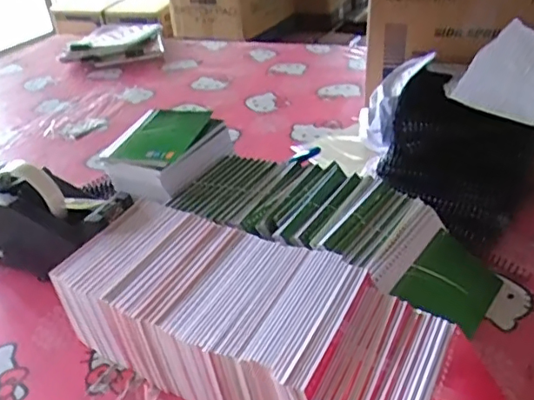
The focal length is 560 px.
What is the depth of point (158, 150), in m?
0.626
